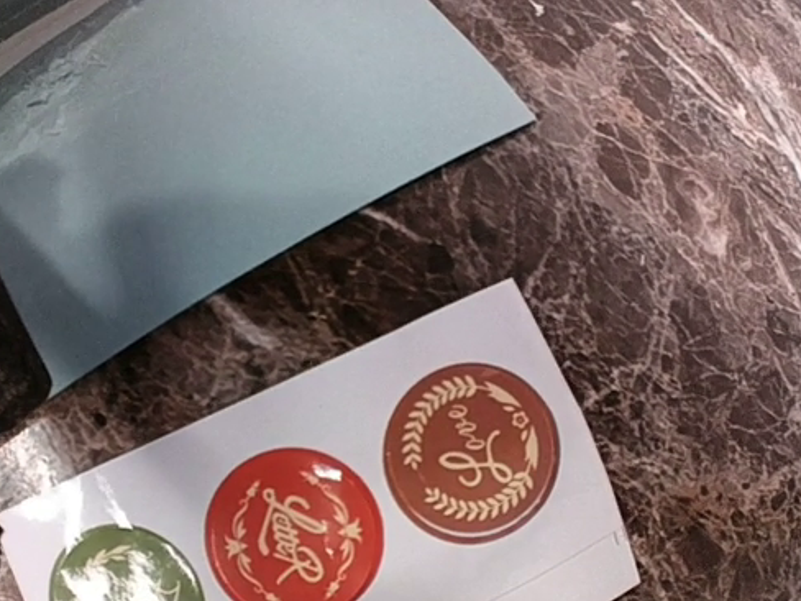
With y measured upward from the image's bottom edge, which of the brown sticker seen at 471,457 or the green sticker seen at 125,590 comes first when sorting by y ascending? the green sticker
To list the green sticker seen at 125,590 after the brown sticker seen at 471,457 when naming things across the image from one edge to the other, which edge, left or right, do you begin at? right
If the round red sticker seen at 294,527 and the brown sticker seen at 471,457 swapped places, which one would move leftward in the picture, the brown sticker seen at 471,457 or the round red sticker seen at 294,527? the brown sticker
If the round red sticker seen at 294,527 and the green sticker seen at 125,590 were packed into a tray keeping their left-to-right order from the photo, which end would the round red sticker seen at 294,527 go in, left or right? right
